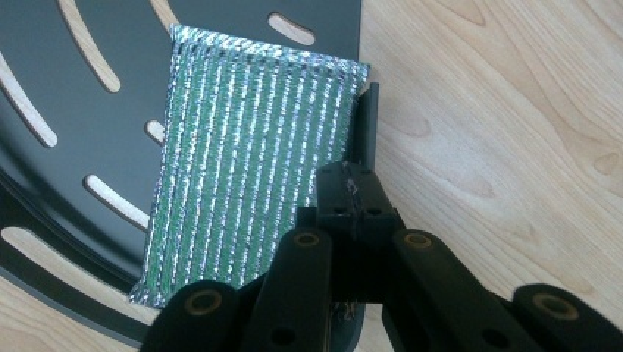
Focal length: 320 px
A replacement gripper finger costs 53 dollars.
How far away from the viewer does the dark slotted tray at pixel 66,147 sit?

15.5 centimetres

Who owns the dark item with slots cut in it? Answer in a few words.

Can't tell from the photo.

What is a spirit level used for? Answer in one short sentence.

It is used to check whether a surface is horizontal or vertical.

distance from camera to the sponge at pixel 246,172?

14.1 centimetres

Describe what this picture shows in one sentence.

A black gripper is over a shiny green and silver scouring sponge that lies on a dark slotted tray on a light wood-grain surface.

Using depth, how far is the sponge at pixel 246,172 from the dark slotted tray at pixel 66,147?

9.3 centimetres

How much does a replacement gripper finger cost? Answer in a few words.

53 dollars

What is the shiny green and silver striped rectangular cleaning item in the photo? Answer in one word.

Sponge

